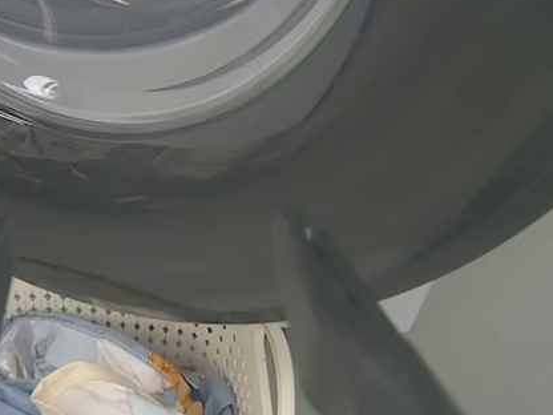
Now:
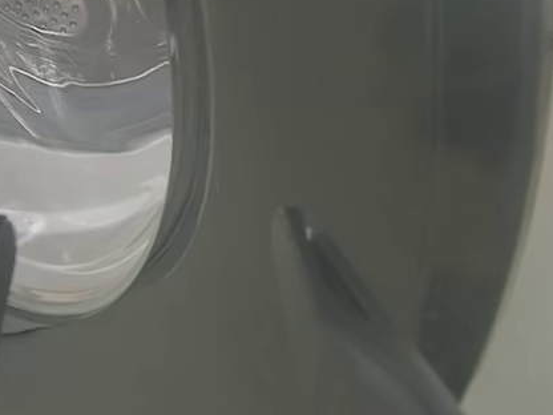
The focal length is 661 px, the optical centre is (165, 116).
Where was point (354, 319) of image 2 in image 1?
on the gripper
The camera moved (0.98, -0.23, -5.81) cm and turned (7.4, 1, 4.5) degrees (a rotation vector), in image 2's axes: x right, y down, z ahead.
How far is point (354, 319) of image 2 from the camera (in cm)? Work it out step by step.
Same point in image 1: it moves with the camera, so can't triangulate
Depth ≈ 8.4 cm
